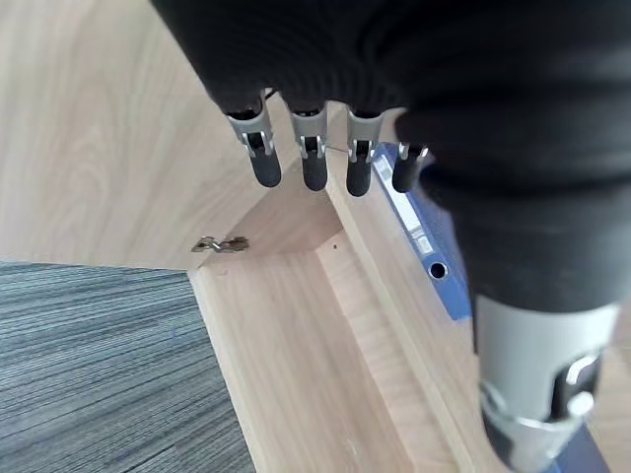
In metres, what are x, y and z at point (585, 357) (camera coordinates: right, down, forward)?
(0.055, 0.021, 0.063)

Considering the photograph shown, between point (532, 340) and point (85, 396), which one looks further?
point (85, 396)

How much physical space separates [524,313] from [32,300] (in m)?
0.585

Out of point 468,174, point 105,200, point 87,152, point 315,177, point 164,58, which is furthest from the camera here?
point 105,200

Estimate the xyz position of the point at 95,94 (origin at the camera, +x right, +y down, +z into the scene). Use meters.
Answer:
(-0.188, -0.134, 0.257)

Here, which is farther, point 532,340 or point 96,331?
point 96,331

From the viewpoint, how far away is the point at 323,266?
701 millimetres

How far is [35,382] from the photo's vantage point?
0.399m

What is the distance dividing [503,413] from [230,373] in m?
0.504

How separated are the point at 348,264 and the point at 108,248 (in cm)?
41.7

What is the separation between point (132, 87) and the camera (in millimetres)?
263

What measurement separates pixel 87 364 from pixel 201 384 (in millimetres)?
162

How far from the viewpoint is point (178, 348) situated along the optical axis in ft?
1.685

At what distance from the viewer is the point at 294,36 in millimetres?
63

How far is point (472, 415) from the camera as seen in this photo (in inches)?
12.57

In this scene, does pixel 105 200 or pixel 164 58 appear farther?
pixel 105 200

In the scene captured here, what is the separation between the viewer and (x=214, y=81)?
0.080 metres

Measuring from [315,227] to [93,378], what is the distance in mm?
423

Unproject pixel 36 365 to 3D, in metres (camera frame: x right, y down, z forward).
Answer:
(-0.375, 0.146, 0.408)

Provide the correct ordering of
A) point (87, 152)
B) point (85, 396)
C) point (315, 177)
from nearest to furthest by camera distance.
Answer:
point (315, 177) < point (87, 152) < point (85, 396)

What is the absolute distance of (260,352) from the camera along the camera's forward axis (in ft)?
1.752

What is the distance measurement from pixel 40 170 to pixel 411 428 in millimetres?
671

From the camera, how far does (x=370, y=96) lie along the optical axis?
0.262 feet
